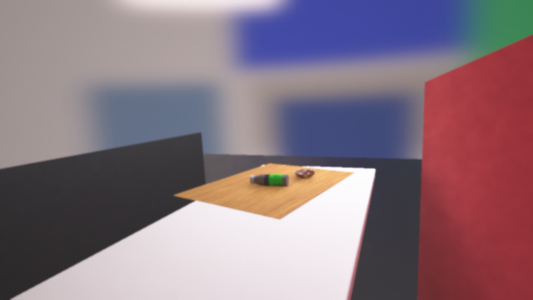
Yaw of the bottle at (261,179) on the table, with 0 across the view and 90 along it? 16 degrees
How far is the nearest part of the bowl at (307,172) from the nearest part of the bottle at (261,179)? 7.1 cm
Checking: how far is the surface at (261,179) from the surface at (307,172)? 22.2 cm
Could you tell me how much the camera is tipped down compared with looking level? 9 degrees
